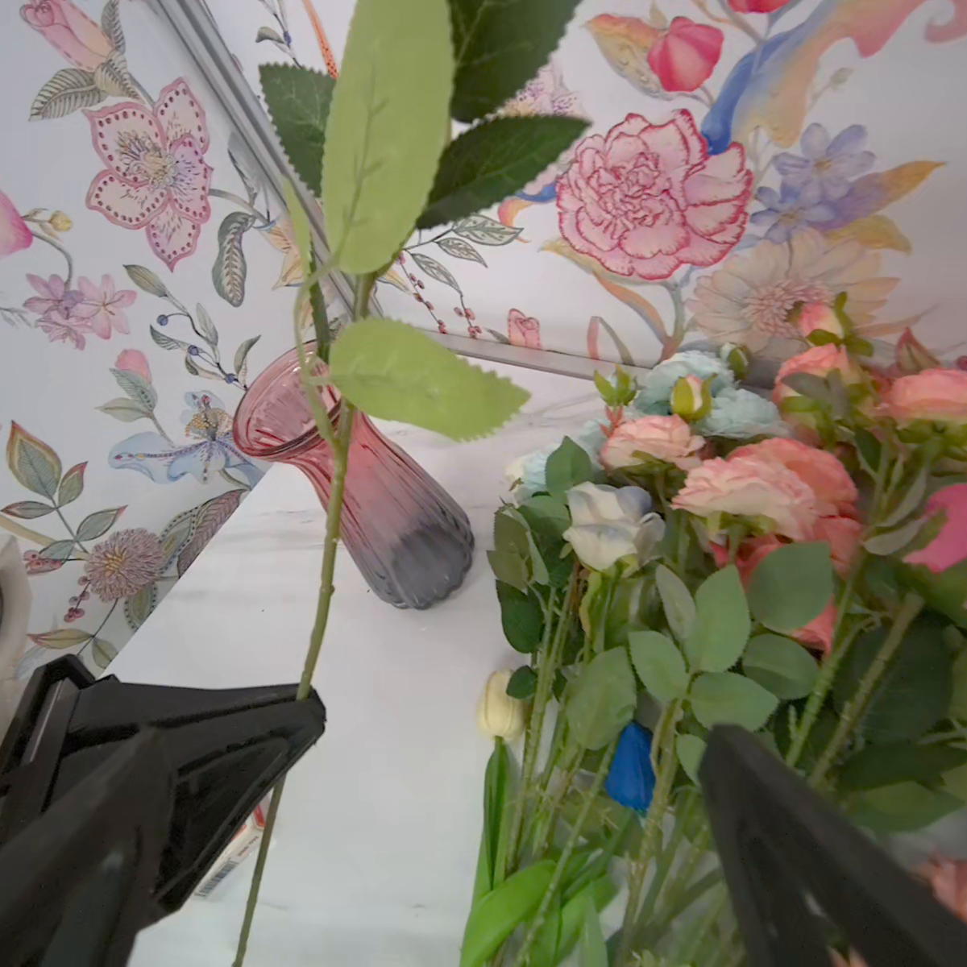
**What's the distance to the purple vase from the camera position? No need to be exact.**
41 cm from the camera.

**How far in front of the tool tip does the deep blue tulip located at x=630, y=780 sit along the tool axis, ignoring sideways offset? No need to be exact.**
Around 14 cm forward.

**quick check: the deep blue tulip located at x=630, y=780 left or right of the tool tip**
Looks like right.

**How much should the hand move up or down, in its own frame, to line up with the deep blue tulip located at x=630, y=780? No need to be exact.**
20 cm down in the tool frame.

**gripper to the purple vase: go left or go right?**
left

